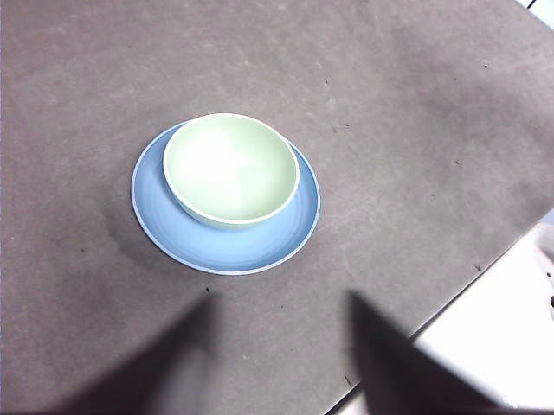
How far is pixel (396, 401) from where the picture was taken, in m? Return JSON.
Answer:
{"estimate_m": 0.086}
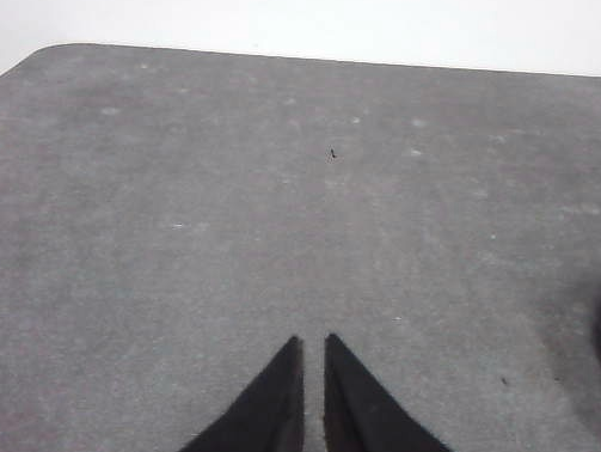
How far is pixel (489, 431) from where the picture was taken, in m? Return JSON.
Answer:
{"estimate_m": 0.247}
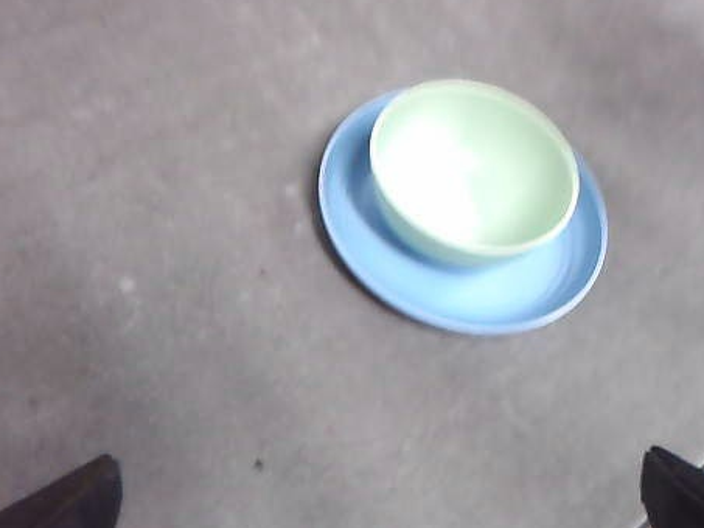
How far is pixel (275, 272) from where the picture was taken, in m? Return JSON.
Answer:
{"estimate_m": 0.449}
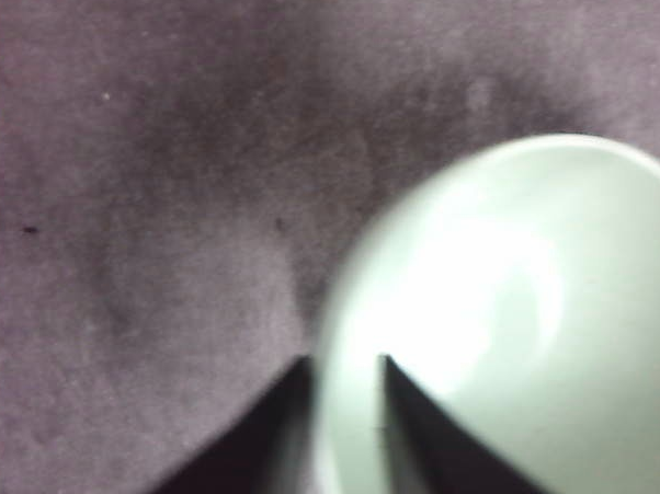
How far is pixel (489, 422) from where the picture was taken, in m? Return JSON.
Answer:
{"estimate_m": 0.178}
